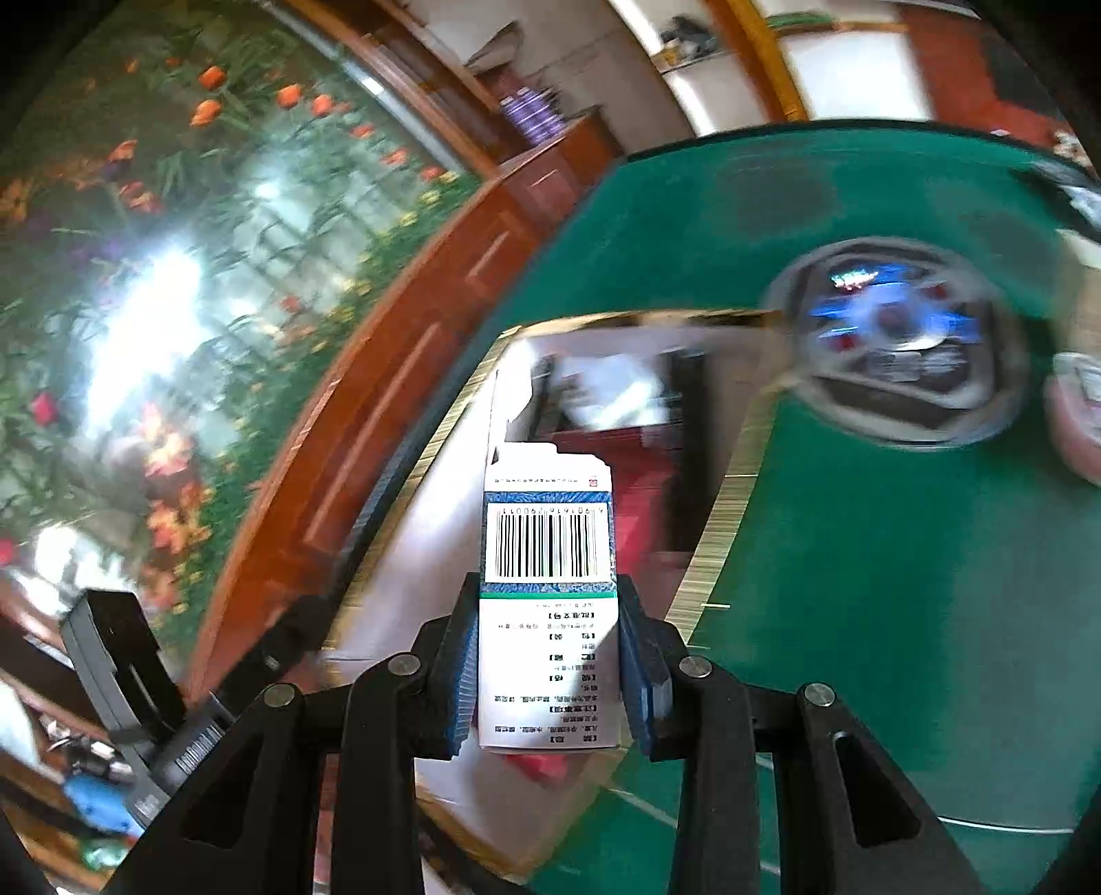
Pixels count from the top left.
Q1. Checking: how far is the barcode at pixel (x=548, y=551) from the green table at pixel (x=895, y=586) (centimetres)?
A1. 15.4 cm

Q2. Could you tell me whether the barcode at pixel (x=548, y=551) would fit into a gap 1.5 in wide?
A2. yes

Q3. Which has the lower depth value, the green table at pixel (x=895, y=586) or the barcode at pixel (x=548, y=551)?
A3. the barcode

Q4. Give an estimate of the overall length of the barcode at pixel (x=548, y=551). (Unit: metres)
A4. 0.032 m

